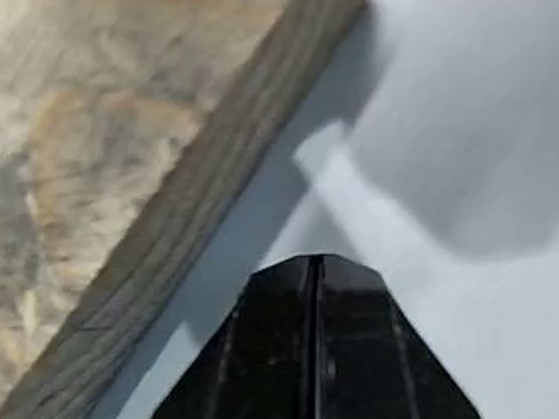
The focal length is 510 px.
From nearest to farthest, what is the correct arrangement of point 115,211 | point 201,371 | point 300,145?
point 201,371 → point 115,211 → point 300,145

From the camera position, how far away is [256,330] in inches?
2.71

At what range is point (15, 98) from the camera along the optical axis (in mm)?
103

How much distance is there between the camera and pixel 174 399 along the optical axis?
0.06 meters

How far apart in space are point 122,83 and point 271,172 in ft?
0.12

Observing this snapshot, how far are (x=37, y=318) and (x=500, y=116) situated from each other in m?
0.10

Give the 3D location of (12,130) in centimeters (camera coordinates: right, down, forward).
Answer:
(-5.0, -1.5, 10.1)

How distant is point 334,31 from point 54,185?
71 millimetres

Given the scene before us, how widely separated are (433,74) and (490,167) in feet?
0.09

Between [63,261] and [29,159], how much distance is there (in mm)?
22

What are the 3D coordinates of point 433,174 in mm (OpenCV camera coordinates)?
(34, -8, 111)

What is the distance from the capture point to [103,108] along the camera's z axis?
9.9 centimetres

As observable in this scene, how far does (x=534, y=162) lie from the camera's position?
0.11 metres

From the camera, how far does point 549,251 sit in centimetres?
10.0

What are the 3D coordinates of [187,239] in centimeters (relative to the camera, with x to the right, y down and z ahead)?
(-1.9, 0.7, 10.9)

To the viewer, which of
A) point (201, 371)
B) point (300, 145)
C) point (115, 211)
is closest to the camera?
point (201, 371)

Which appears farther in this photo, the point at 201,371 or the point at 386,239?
the point at 386,239

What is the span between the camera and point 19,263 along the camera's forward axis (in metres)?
0.09

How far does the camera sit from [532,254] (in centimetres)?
10.1

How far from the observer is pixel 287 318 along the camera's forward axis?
0.231ft

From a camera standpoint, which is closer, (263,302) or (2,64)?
(263,302)

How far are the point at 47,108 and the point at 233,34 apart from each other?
38 mm

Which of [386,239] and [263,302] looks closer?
[263,302]
